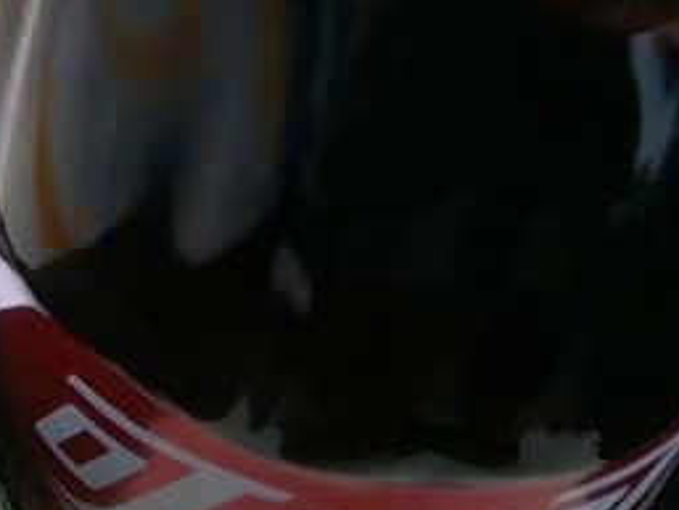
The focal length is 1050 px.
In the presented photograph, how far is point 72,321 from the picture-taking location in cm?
6.2

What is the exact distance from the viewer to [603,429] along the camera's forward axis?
64 mm

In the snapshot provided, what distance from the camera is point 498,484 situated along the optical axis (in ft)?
0.207

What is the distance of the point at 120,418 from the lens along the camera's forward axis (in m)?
0.063

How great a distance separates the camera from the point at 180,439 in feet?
0.202

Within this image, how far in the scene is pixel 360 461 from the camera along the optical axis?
0.060m

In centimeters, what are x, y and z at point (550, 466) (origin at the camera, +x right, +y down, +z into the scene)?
(1.2, 1.2, 6.4)

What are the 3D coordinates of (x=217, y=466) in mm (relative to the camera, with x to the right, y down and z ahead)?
(-7, 12, 62)

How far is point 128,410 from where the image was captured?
0.063 m

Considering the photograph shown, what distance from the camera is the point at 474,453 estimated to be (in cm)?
6.1

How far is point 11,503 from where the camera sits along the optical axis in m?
0.074
